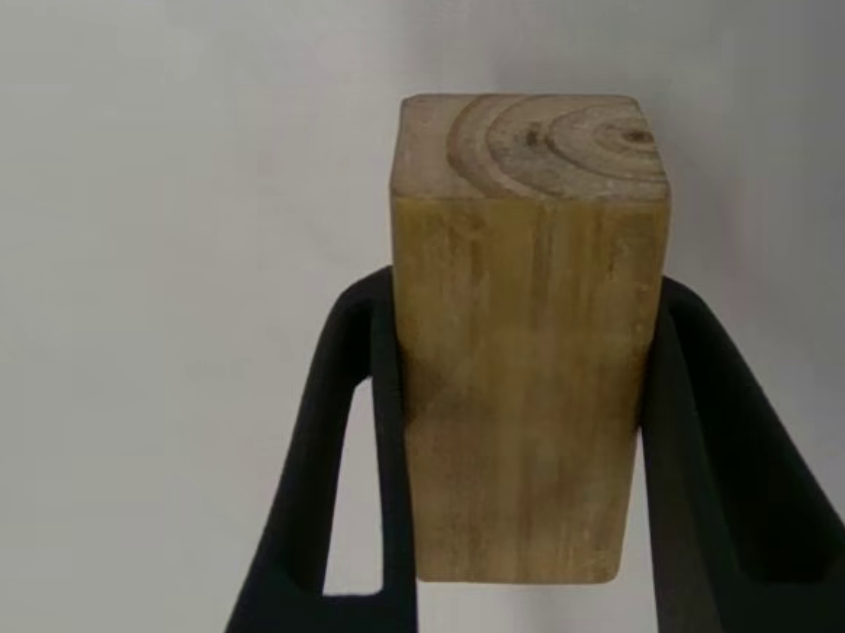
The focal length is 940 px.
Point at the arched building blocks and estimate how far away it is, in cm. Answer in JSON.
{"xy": [526, 344], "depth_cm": 10.8}
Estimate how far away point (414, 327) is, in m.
0.108
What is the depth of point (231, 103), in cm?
15.8
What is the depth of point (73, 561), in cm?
22.4
